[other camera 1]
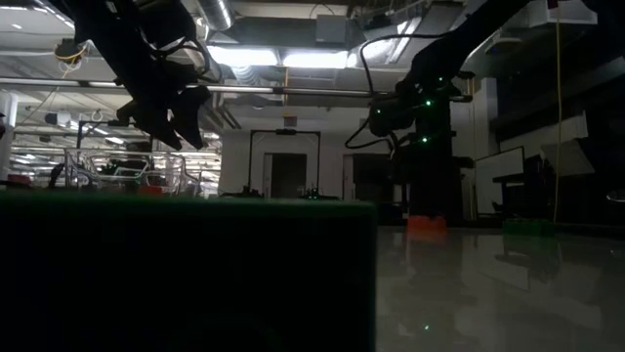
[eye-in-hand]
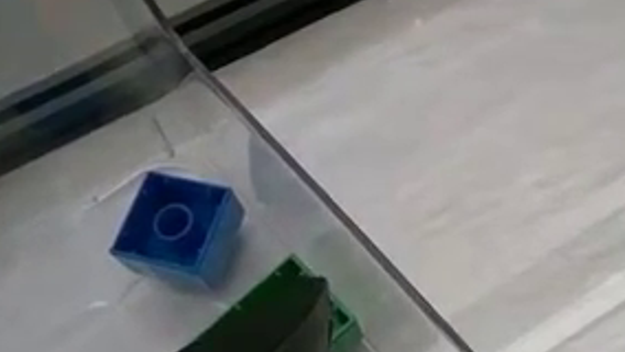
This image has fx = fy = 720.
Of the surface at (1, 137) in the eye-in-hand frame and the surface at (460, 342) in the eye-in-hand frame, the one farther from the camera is the surface at (1, 137) in the eye-in-hand frame.
